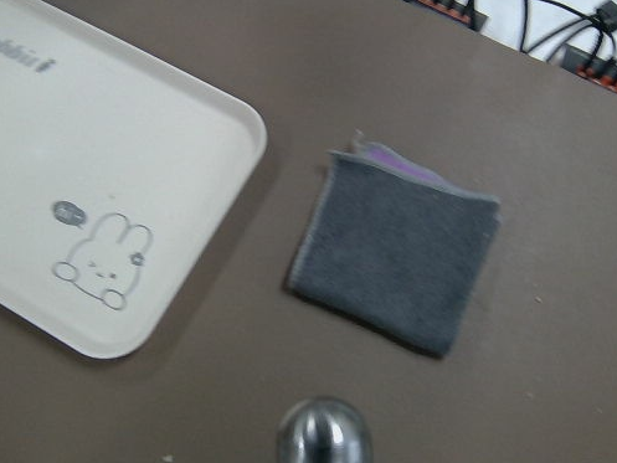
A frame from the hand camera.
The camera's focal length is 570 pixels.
the point at 77,118 depth (from camera) ... 44.5cm
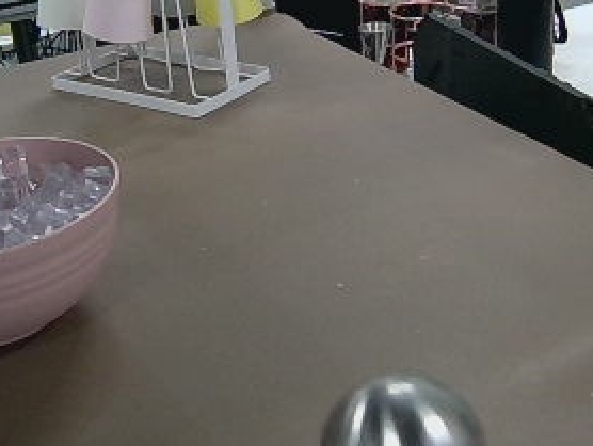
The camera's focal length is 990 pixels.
the point at 555,103 depth (from camera) ... 91.7cm
